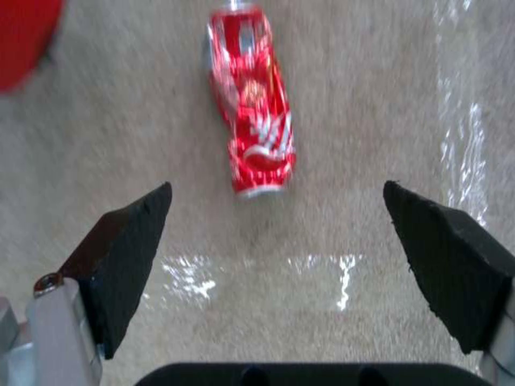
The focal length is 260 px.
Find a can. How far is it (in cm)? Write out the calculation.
Position in the image: (251, 101)
Endpoints: (217, 103), (285, 88)
Size in pixels = sqrt((285 - 217)**2 + (103 - 88)**2) = 70 px
Physical size ~ 6.3 cm
Depth = focal length * physical size / size in pixels = 260 * 6.3 / 70 = 23.4 cm
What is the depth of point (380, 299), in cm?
25.7
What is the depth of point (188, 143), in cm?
27.7
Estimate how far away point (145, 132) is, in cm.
28.1
